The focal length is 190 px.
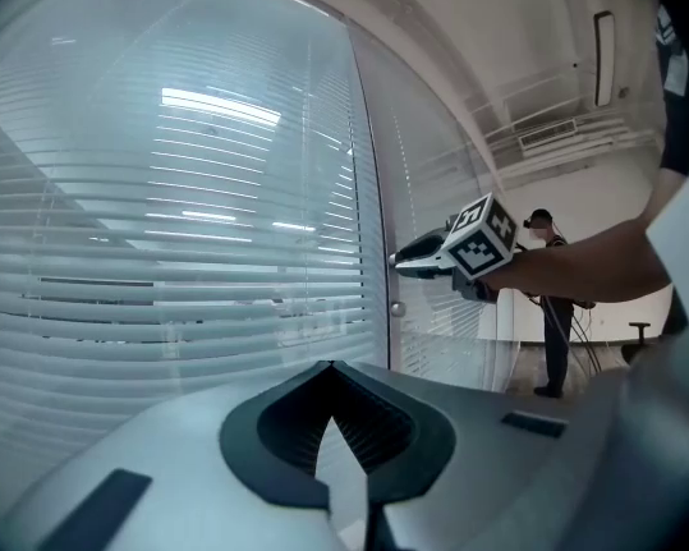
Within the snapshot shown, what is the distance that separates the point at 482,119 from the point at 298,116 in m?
3.643

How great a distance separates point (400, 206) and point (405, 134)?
299 millimetres

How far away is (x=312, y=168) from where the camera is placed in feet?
0.928

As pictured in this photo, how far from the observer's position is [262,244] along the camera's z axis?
22.6 centimetres

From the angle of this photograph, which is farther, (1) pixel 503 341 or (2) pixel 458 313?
(1) pixel 503 341

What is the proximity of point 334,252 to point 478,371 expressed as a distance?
3.026 feet

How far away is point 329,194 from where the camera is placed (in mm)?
299

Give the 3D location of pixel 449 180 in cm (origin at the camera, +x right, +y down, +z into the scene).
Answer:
(43.5, -38.4, 69.8)

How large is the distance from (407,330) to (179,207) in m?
0.436

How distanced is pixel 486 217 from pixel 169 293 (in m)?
0.340

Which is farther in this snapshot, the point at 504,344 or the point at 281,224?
the point at 504,344

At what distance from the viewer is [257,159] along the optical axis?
0.226m

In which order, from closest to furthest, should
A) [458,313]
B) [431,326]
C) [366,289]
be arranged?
[366,289] → [431,326] → [458,313]

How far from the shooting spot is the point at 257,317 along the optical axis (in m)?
0.215

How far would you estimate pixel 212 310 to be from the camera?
18.3 cm

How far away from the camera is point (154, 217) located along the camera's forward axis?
14.6cm

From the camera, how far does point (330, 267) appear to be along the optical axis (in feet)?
0.946

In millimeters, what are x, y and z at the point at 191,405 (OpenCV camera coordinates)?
(-161, 142, 147)

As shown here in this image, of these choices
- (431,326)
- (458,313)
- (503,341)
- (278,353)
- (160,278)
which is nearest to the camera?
(160,278)

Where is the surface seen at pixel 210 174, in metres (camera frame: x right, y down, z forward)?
(-0.161, -0.123, 0.186)

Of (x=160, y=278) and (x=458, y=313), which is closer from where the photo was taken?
(x=160, y=278)

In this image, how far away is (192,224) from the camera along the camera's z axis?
17.4cm

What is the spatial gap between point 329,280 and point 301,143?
0.228 meters
